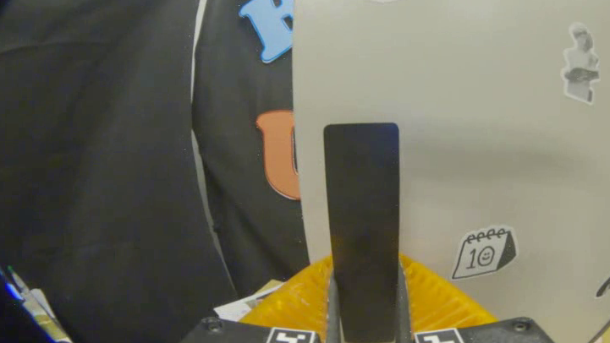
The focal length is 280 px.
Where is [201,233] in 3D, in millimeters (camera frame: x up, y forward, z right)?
(-250, 921, -375)

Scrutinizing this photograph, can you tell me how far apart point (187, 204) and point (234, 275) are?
1.179 ft

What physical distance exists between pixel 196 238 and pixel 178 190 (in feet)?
0.653

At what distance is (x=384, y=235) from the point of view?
114 millimetres

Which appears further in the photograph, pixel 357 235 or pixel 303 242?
pixel 303 242

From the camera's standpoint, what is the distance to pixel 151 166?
799 millimetres

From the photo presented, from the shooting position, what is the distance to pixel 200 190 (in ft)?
3.147

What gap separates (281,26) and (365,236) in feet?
2.811

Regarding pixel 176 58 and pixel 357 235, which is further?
pixel 176 58

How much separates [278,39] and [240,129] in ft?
1.126

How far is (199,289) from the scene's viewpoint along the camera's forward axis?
0.878 m

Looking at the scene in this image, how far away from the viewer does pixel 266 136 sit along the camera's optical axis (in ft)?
2.637

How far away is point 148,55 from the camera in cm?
75.1

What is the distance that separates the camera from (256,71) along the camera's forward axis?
0.811 meters

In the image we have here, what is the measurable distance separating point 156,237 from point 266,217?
38.5 cm

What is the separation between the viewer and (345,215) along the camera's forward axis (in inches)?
4.58

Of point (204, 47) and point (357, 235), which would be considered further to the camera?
point (204, 47)

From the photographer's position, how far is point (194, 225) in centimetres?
90.2

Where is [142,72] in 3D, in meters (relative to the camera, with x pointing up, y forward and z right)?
(0.353, 0.747, -0.559)

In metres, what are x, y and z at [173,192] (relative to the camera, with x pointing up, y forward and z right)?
(-0.082, 0.854, -0.443)

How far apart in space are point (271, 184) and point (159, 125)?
440 millimetres
